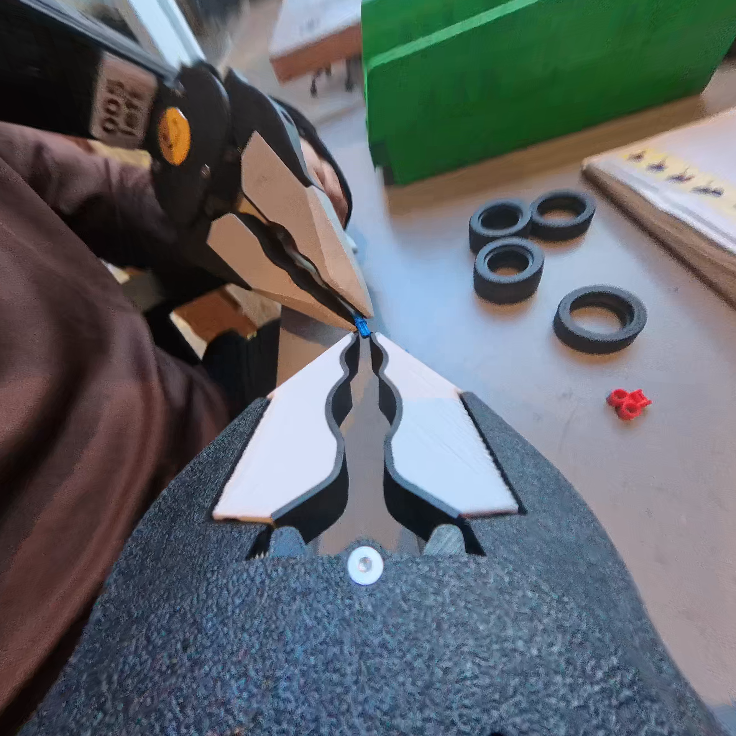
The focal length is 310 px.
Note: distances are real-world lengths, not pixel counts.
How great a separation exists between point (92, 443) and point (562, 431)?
0.293 m

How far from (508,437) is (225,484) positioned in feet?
0.232

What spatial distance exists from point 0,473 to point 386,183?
0.376 m

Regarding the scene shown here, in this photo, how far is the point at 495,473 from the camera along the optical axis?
7.2cm

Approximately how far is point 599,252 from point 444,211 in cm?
13.1

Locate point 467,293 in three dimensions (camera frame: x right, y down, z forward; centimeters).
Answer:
(7.4, -5.5, 22.9)

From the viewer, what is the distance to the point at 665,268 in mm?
194

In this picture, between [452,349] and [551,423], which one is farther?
[452,349]

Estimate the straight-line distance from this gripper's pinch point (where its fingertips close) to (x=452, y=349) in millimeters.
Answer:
81

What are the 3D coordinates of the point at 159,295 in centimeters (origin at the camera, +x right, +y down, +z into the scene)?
(-25.7, -8.9, 38.1)

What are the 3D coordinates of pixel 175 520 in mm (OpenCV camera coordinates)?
(-39, 31, 62)

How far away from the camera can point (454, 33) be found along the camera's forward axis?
0.219m

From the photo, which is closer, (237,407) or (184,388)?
(184,388)

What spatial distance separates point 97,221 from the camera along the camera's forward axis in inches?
11.66

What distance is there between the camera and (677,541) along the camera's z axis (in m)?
0.131

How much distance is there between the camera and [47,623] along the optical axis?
0.164 meters

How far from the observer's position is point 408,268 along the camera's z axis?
260mm

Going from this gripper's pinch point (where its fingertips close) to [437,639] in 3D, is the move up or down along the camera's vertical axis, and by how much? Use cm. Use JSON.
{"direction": "down", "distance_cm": 5.2}

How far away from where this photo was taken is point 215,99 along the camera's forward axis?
147mm

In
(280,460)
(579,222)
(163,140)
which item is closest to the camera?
(280,460)

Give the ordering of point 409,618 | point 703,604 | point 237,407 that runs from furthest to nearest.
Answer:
1. point 237,407
2. point 703,604
3. point 409,618

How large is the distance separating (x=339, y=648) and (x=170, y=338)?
0.515m

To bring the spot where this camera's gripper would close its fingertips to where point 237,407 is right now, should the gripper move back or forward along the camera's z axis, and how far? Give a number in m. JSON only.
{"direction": "forward", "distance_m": 0.195}

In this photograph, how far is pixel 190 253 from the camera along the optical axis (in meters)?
0.181

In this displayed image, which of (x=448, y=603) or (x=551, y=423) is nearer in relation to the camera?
(x=448, y=603)

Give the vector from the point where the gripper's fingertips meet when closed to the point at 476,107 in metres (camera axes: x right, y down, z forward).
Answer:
(0.092, -0.206, 0.108)

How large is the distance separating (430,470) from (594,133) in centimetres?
36.3
